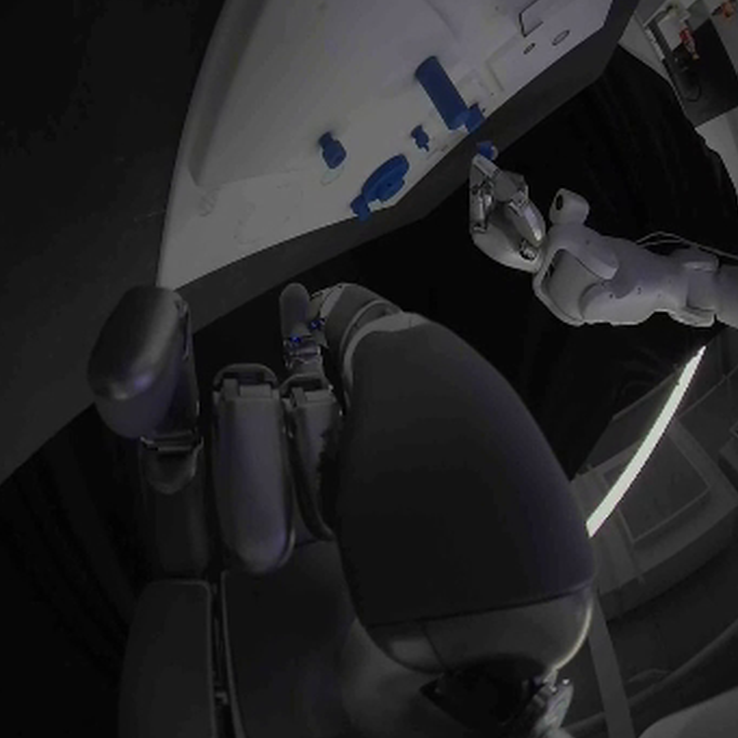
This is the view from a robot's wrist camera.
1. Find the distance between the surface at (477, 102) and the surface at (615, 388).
117.0 cm
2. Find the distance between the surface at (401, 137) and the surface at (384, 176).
4.1 cm
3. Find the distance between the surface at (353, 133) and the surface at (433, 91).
5.7 cm
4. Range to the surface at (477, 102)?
24.6 cm
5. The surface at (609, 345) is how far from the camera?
86.9 cm
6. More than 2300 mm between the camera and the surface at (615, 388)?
no
